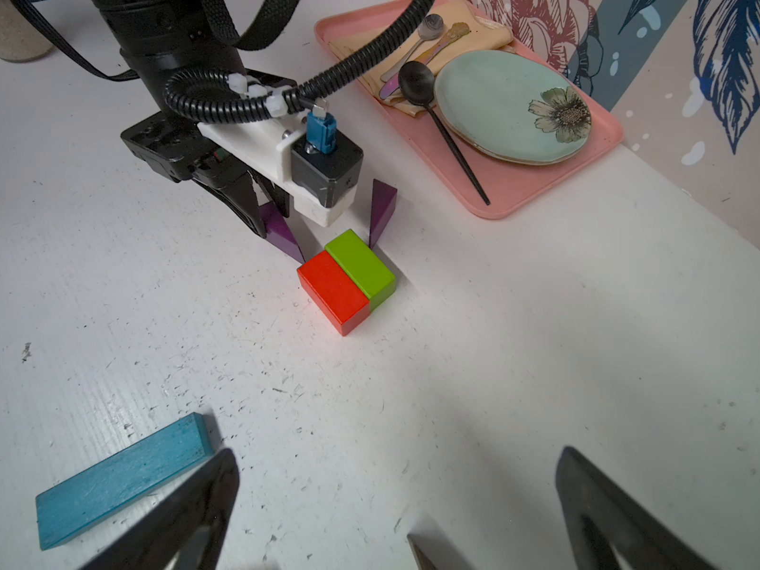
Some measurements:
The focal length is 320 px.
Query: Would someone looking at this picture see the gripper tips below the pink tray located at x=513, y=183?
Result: yes
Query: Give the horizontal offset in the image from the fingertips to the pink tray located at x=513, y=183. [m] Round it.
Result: 0.13 m right
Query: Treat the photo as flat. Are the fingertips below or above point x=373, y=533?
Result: above
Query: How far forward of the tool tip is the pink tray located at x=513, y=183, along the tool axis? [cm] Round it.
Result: 31 cm
